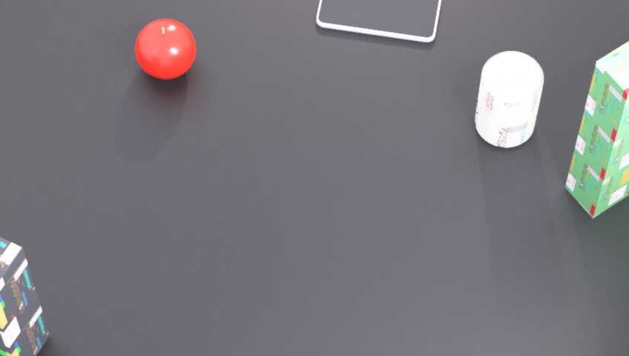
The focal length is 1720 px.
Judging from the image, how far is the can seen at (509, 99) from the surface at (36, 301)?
around 0.60 m
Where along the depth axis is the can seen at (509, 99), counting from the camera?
around 2.04 m
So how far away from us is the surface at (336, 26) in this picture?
around 2.21 m
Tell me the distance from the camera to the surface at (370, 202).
around 2.09 m
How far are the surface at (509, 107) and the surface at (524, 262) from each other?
around 0.18 m
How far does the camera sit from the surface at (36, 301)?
around 1.91 m
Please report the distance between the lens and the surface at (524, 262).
around 2.05 m
